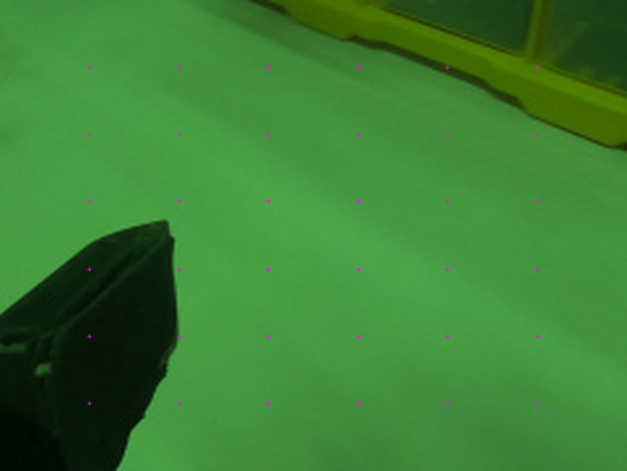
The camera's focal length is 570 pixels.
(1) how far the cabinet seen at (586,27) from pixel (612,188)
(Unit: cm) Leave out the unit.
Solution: 8.2
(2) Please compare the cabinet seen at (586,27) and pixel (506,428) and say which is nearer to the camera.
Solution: pixel (506,428)
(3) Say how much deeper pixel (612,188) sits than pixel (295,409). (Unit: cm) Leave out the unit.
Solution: 5.4
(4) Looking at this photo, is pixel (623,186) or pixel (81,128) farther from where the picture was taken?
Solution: pixel (81,128)
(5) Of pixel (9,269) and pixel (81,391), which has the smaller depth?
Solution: pixel (81,391)
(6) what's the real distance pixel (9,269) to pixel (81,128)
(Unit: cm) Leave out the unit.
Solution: 10.7
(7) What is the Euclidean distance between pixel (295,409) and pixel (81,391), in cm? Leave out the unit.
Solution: 15.5
